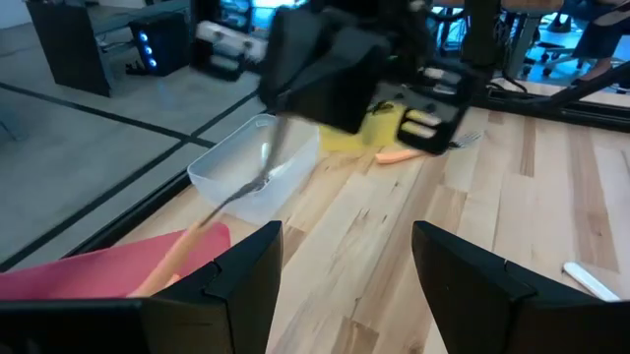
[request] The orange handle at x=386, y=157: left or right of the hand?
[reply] right
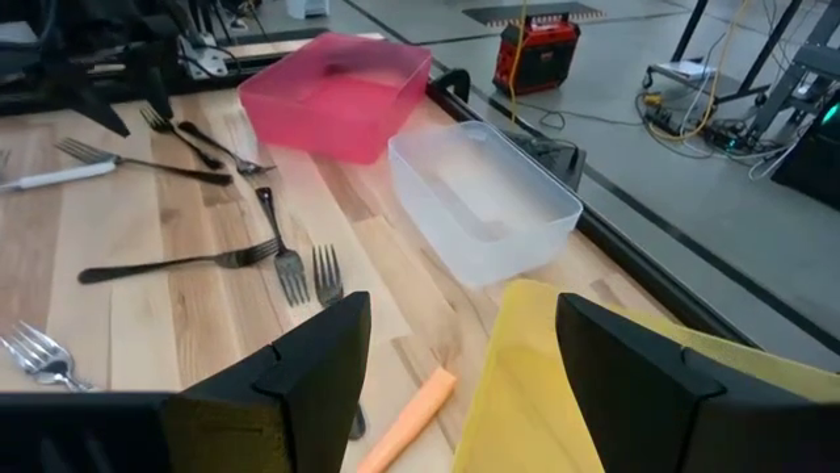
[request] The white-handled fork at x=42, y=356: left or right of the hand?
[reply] left
